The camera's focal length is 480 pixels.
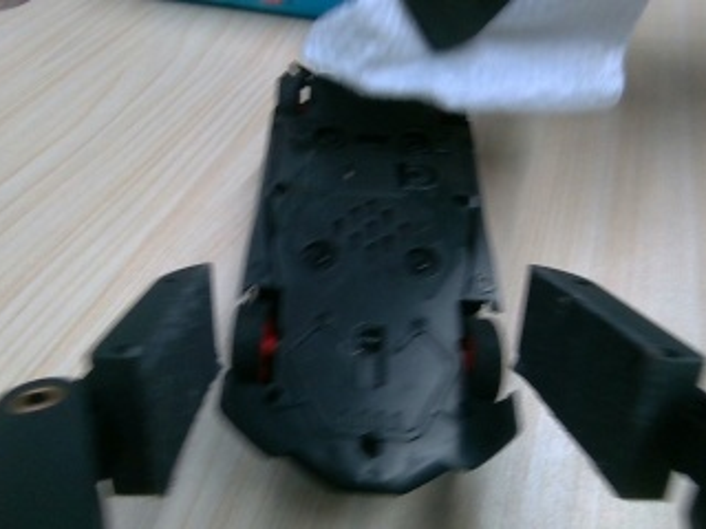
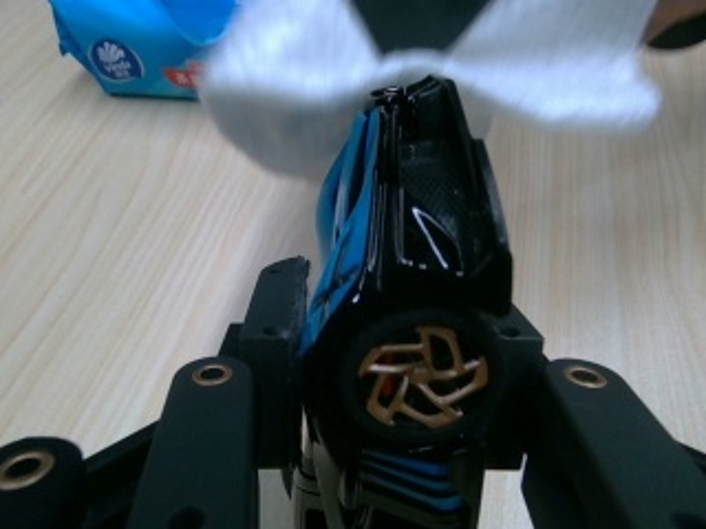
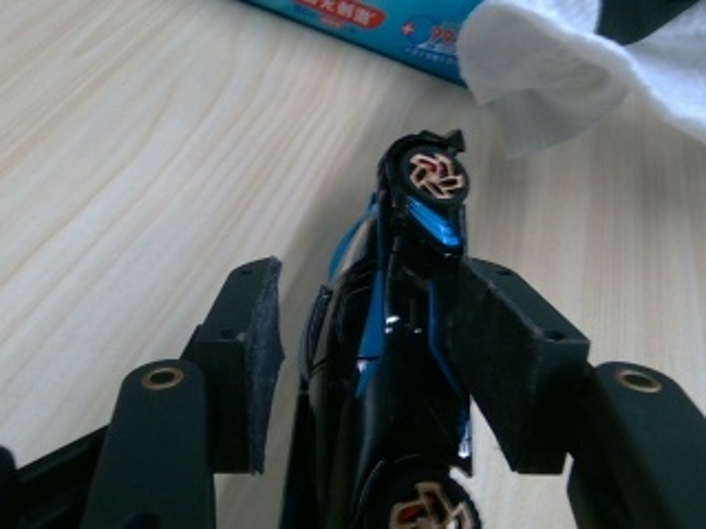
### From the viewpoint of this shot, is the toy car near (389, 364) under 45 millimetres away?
No.

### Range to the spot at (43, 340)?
151 millimetres.

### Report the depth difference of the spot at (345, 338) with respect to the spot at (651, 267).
-140 millimetres.

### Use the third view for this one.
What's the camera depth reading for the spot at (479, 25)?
143 millimetres.

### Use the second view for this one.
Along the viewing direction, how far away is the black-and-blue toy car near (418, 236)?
73 millimetres.

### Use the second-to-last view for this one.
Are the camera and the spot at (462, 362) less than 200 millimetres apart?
Yes.

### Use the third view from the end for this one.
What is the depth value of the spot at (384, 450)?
83 millimetres.

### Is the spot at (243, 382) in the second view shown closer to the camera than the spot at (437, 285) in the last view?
Yes.

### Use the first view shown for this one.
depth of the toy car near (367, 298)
98 millimetres.

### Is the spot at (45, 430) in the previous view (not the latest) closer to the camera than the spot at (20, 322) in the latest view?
No.

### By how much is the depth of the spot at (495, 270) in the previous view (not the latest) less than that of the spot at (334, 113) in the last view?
170 millimetres.

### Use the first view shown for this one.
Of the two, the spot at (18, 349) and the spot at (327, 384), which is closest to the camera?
The spot at (327, 384).

